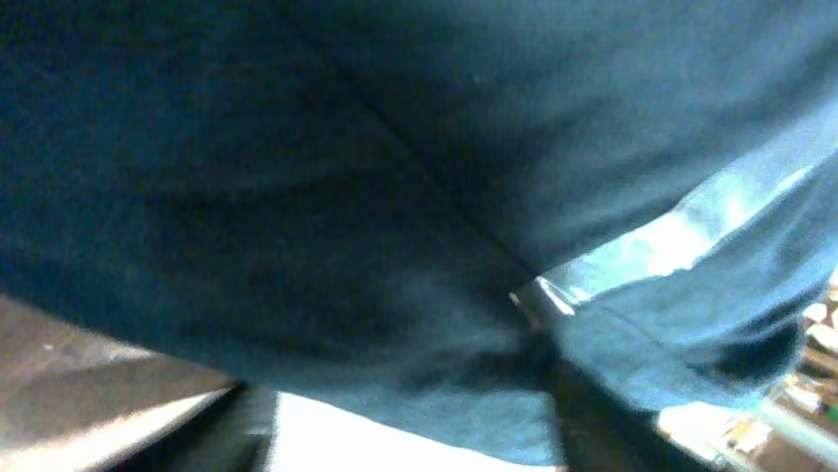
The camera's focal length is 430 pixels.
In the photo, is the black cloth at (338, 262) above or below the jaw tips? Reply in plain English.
The black cloth at (338, 262) appears above the jaw tips in the photo.
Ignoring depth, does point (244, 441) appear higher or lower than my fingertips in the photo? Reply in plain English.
In the photo, point (244, 441) appears lower than the fingertips.
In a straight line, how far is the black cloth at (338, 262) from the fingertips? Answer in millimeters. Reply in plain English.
The gap from the gripper tips to the black cloth at (338, 262) is around 35mm.
